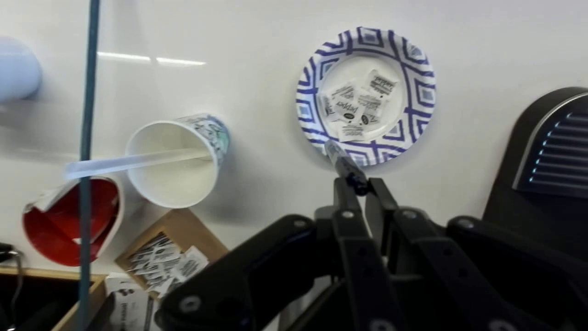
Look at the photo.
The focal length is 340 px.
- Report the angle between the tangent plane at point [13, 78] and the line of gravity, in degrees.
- 6 degrees
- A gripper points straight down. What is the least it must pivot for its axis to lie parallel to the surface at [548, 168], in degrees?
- 89 degrees
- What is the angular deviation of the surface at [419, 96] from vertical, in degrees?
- 44 degrees
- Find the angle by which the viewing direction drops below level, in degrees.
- 71 degrees
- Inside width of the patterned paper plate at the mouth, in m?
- 0.136 metres
